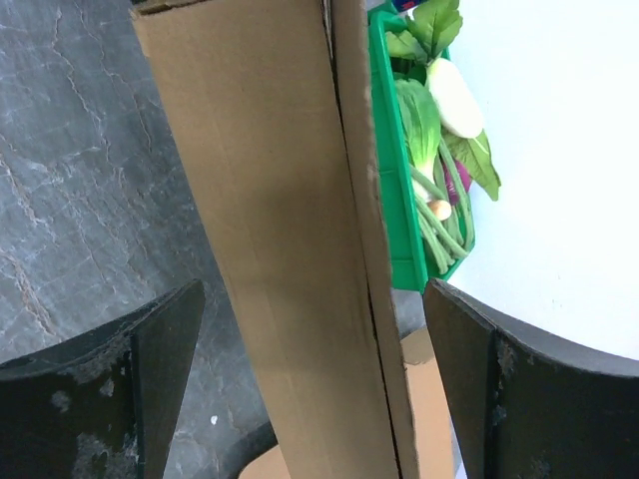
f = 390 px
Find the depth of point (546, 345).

about 3.3 inches

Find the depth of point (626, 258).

about 24.0 inches

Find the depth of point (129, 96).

about 10.8 inches

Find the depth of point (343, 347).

about 6.4 inches

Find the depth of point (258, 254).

about 6.3 inches

